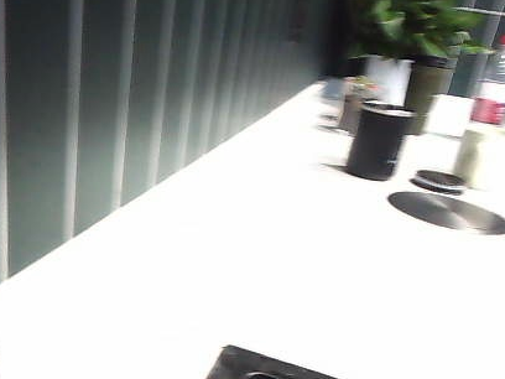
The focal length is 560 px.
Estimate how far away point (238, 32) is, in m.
0.675
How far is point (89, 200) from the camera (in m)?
0.423
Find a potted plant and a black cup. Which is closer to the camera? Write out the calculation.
Potted plant: at (414, 20), depth ~ 141.9 cm
Black cup: at (380, 143), depth ~ 85.6 cm
Depths: 85.6 < 141.9
Closer: black cup
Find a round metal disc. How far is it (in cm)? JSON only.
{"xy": [449, 209], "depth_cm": 79.6}
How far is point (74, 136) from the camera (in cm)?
37.6
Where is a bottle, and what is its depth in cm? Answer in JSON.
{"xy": [496, 82], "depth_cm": 113.4}
